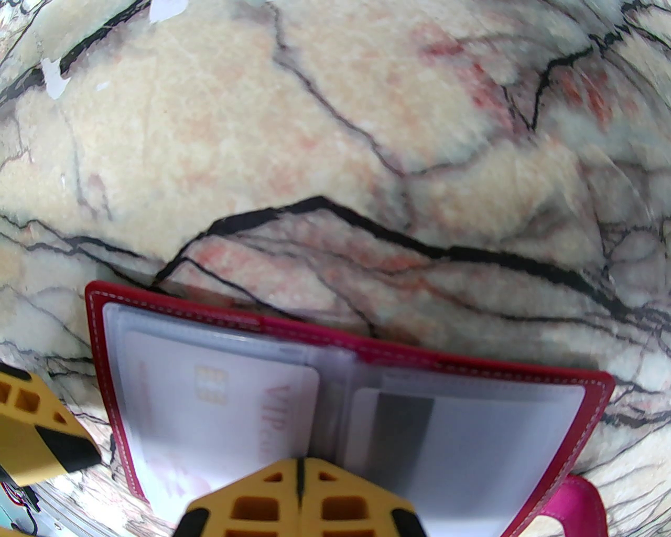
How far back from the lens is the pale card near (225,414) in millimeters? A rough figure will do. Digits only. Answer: 86
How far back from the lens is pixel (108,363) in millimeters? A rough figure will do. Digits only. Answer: 96
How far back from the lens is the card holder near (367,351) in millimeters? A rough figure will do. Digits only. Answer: 77
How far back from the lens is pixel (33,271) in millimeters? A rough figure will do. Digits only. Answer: 112
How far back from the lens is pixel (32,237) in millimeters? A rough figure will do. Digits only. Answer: 108
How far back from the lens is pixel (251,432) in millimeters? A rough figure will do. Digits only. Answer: 86
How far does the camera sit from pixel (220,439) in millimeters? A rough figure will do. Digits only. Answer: 89
